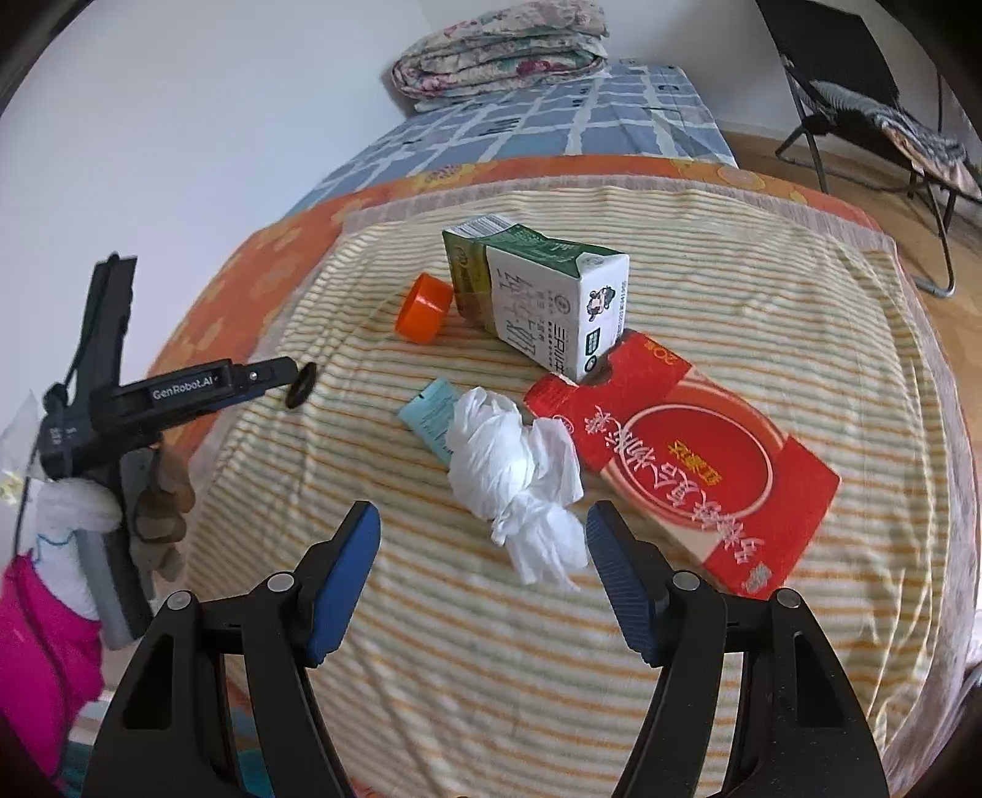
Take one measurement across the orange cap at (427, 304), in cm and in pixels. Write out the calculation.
Real size ≈ 4.4 cm
Endpoints: (409, 342), (440, 279)
Apparent size = √((440 − 409)² + (342 − 279)²) = 70 px
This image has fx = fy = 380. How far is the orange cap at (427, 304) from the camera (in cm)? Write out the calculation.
Distance from the camera = focal length × real size ÷ apparent size = 380 × 4.4 ÷ 70 = 23.9 cm
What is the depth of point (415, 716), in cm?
13.4
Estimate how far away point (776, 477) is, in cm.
12.2
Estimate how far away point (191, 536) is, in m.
0.240
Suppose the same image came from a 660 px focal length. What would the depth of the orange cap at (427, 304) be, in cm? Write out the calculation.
Distance from the camera = focal length × real size ÷ apparent size = 660 × 4.4 ÷ 70 = 41.5 cm
